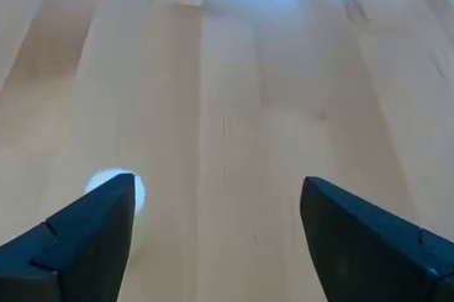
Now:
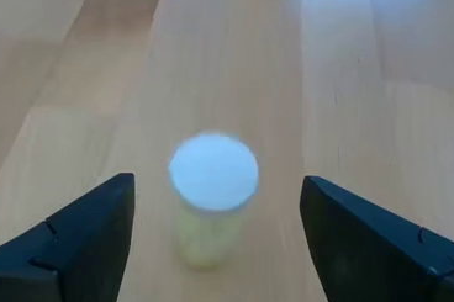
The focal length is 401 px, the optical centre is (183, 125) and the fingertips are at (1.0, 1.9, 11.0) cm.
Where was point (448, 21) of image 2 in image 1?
[314, 56]
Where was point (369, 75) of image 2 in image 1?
[251, 104]
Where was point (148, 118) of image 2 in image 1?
[73, 153]
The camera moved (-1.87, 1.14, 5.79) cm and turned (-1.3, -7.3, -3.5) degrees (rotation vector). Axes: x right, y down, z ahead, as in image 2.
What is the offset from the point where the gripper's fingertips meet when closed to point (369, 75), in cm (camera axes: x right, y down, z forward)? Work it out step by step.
In image 1: (251, 104)
Lens distortion: small
With the camera's turn undone = (251, 104) rotated by (1.3, 7.3, 3.5) degrees = (307, 100)
Parallax in x = 307 - 369 = -62 px
Pixels from centre = 307 - 183 = 124 px
Depth = (focal length * move right - pixels from centre * move ahead) / parallax = (401 * (-1.87) - 124 * 5.79) / (-62) = (-749.87 - 717.96) / (-62) = -1467.83 / (-62) = 23.7 cm
Right of the camera = (x - centre x) * depth / focal length = (369 - 183) * 23.7 / 401 = 11.0 cm
Down from the camera = (y - centre y) * depth / focal length = (75 - 125) * 23.7 / 401 = -3.0 cm
From the fingertips = (right, down, depth) - fingertips = (11.0, -3.0, 23.7) - (1.0, 1.9, 11.0) = (10.0, -4.9, 12.7) cm
If I closed now, would that point be between the fingertips? no
